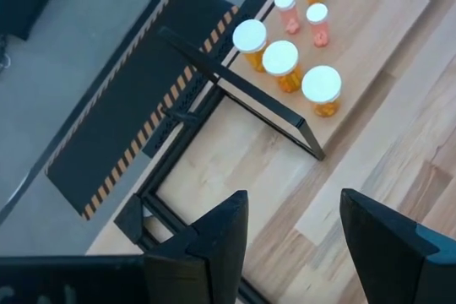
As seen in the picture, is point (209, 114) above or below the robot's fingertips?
Above.
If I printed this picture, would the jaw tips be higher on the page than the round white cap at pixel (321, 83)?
No.
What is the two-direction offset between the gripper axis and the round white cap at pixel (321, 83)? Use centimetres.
Right: 5.0cm / up: 2.5cm.
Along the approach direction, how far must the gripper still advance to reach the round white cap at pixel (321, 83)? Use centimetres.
22.9cm.
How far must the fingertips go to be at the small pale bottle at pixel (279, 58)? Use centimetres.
26.5cm.
